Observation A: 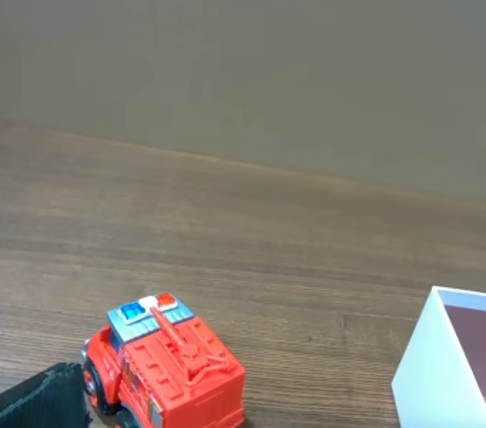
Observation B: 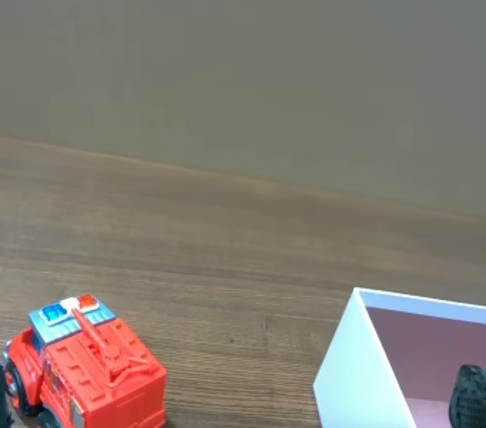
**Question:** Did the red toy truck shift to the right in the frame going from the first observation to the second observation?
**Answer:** no

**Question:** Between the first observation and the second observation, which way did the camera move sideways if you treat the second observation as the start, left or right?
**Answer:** left

